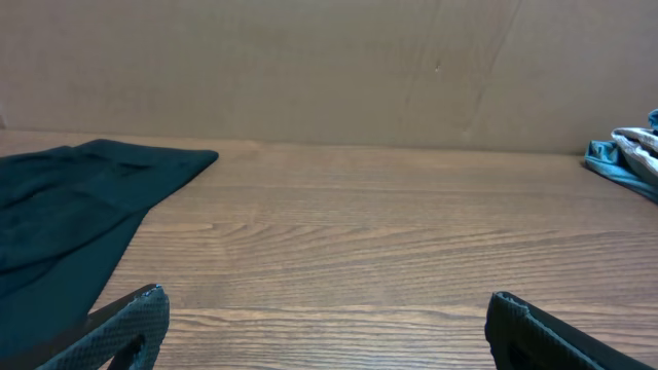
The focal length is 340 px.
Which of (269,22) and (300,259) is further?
(269,22)

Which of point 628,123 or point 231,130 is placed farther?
point 628,123

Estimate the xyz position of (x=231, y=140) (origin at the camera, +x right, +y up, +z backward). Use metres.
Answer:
(-0.176, 0.082, -0.595)

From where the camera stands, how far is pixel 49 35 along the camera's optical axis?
1.600ft

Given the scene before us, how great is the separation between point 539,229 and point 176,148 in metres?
0.543

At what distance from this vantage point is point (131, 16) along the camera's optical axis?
0.482 meters

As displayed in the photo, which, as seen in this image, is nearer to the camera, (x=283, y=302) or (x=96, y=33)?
(x=283, y=302)

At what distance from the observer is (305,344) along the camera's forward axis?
266 millimetres

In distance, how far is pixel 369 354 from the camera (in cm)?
26.3

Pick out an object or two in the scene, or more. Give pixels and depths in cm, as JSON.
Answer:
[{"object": "brown cardboard wall", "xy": [329, 71], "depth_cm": 55.1}]

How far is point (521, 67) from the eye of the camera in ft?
1.909

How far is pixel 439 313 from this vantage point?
303mm

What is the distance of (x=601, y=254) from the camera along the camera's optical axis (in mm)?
401

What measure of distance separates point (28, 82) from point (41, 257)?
37.7 centimetres

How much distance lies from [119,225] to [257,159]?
226 mm

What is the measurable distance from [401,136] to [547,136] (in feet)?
0.993

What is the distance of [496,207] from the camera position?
475 mm

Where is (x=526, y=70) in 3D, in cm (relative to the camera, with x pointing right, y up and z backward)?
(34.7, 20.5, -58.6)
